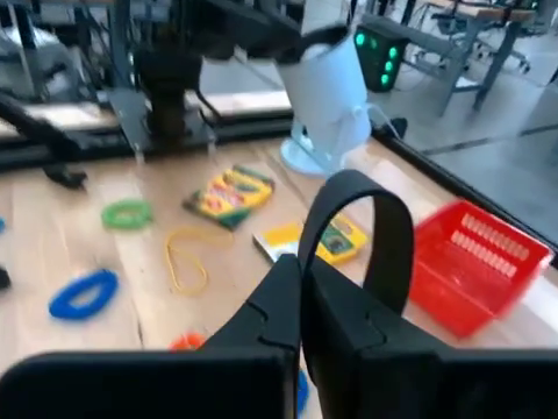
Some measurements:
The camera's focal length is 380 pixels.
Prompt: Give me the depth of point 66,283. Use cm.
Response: 34.8 cm.

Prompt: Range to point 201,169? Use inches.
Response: 21.0 in.

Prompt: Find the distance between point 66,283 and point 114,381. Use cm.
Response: 36.9 cm.

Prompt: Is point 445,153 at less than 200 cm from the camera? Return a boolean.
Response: False

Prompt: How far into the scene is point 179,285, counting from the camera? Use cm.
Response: 36.7 cm.

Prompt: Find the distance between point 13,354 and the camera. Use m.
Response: 0.288 m.

